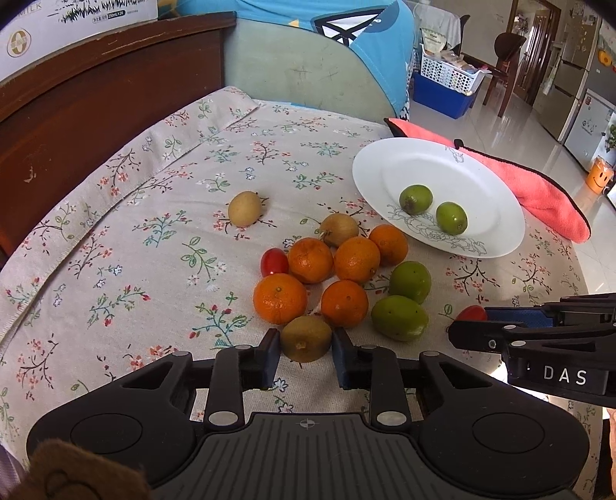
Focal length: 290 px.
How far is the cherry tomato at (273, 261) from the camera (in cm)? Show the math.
Real span ≈ 1.9 cm
Endpoints: (260, 264), (287, 259)
Span in pixels = √((287 − 260)² + (264 − 259)²) = 27 px
Distance from the camera = focal length × real span / span in pixels = 290 × 1.9 / 27 = 20.4 cm
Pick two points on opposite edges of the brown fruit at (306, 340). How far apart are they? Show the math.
Real span ≈ 2.5 cm
Endpoints: (303, 316), (309, 362)
Span in pixels = √((309 − 303)² + (362 − 316)²) = 46 px
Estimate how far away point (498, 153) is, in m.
1.221
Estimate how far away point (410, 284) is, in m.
0.179
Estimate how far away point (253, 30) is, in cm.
35.3
